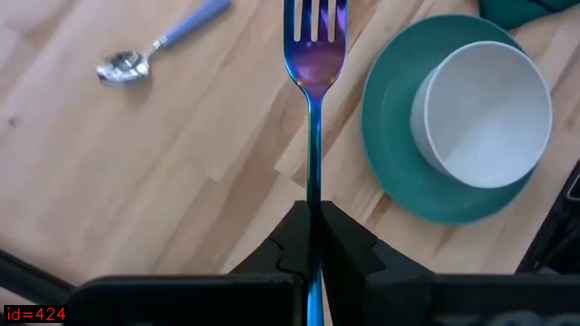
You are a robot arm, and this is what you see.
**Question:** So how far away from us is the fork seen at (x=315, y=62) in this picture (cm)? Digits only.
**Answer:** 10.8

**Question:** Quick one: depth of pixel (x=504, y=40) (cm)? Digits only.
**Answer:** 35.9

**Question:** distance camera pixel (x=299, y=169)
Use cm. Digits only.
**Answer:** 36.3

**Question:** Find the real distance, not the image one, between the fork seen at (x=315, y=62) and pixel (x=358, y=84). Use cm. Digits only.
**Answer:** 27.5

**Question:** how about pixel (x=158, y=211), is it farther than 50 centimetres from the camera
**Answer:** nope

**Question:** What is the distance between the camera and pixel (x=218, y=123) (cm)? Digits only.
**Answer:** 34.3

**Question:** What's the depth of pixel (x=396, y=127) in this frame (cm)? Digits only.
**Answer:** 36.5

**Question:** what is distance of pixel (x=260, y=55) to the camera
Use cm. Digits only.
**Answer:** 34.5

